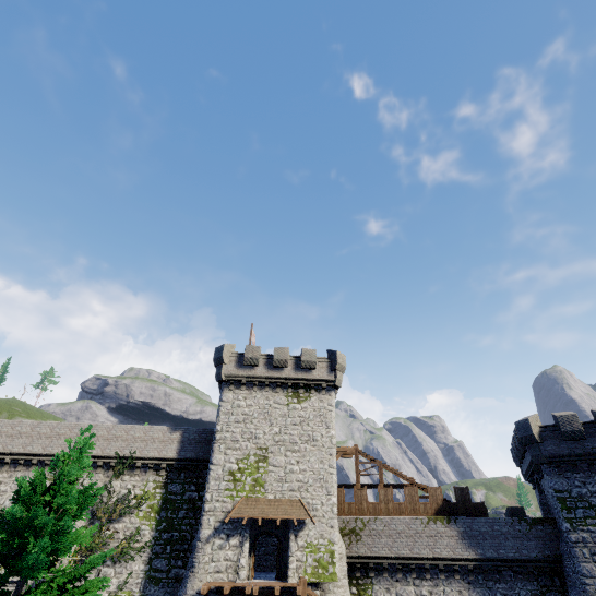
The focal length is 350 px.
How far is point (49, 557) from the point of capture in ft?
34.3

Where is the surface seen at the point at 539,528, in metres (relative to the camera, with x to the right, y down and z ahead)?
(17.61, 17.04, 23.61)

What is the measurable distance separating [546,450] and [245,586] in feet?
77.2

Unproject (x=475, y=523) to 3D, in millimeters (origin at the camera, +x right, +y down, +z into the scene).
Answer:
(13313, 17142, 24542)

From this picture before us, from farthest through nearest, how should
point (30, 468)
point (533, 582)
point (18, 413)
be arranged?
point (18, 413) > point (30, 468) > point (533, 582)

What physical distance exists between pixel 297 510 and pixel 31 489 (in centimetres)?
1854

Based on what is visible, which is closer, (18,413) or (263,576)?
(263,576)

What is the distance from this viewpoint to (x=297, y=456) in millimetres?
26914

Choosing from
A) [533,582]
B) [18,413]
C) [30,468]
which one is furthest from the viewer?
[18,413]

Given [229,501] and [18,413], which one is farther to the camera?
[18,413]

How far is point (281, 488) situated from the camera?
25.5 m

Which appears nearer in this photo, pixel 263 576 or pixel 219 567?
pixel 219 567

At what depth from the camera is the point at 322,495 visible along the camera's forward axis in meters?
25.4

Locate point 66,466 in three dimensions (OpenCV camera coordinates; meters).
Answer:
(-7.53, 5.63, 11.38)

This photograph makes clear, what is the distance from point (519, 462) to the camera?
1223 inches

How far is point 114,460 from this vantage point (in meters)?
28.3

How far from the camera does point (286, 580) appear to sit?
2279 centimetres

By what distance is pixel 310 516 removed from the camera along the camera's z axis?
78.1 feet

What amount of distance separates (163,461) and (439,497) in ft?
74.3

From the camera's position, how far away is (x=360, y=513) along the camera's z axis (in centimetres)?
2688

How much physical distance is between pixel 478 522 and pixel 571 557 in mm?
5611

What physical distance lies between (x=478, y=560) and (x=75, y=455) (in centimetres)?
2713

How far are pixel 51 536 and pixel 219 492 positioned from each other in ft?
57.5
